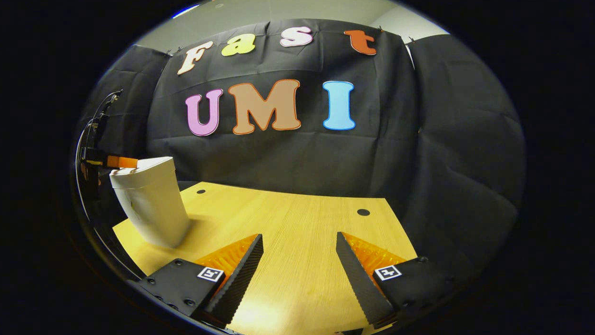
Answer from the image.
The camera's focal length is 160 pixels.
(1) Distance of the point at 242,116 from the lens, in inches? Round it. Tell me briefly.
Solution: About 30 inches.
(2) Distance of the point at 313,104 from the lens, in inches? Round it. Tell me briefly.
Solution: About 27 inches.
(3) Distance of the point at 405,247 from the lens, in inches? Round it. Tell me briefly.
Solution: About 13 inches.
